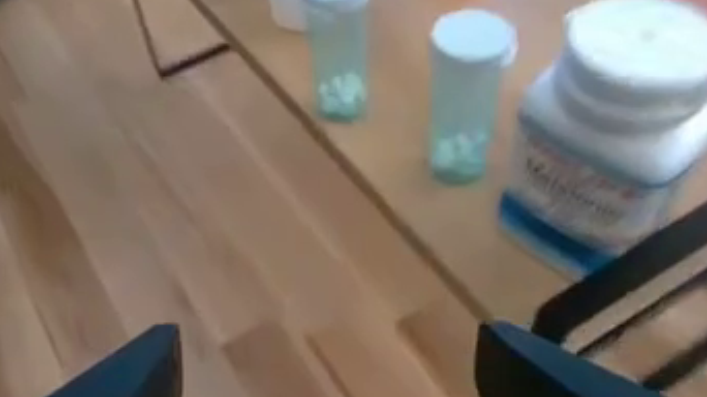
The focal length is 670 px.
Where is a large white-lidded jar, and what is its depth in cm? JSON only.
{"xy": [619, 110], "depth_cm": 17.2}
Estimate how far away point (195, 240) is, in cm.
45.2
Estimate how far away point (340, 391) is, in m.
0.376
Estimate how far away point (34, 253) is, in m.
0.459
